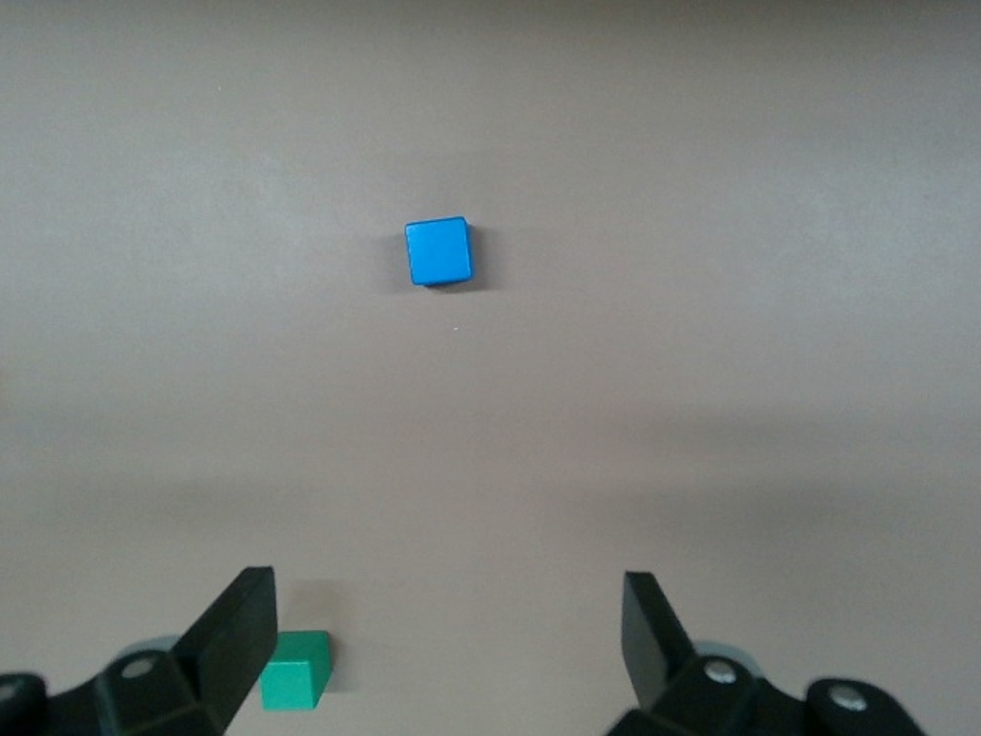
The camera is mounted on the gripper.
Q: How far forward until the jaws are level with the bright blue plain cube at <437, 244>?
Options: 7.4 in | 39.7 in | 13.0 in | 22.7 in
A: 13.0 in
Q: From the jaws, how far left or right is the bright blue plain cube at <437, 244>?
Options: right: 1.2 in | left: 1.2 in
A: left: 1.2 in
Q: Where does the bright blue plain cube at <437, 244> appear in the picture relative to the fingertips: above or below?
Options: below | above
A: above
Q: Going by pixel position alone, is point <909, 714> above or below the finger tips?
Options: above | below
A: below
